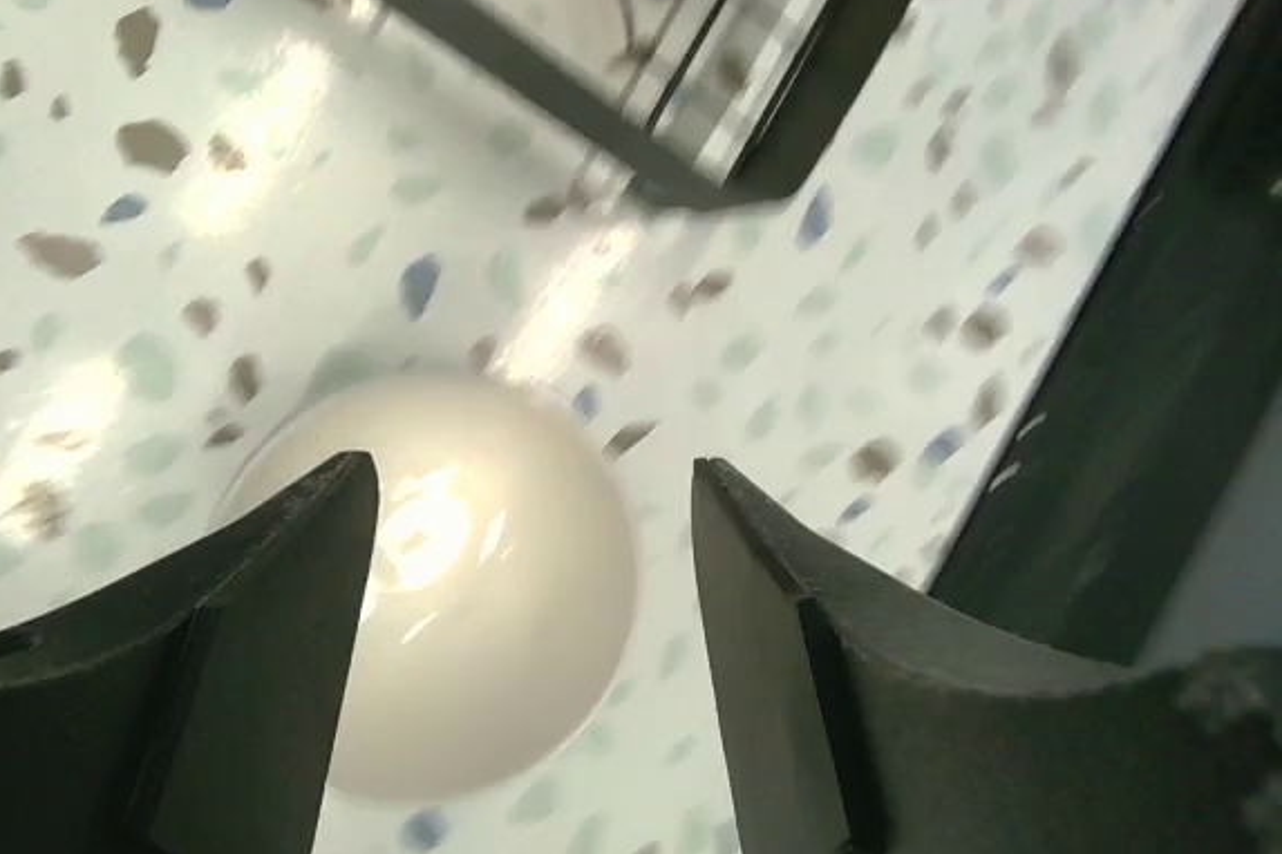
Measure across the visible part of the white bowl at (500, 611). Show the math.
Physical size ≈ 13.2 cm
Edge pixels: (376, 384), (524, 767)
Apparent size = √((524 - 376)² + (767 - 384)²) = 411 px
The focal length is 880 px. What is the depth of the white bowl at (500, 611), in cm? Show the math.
Distance = focal length · physical size / apparent size = 880 · 13.2 / 411 = 28.3 cm
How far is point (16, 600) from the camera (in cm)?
25.2
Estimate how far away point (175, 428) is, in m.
0.262
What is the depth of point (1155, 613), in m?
0.389
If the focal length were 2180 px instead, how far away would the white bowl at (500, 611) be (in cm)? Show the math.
Distance = focal length · physical size / apparent size = 2180 · 13.2 / 411 = 70.0 cm
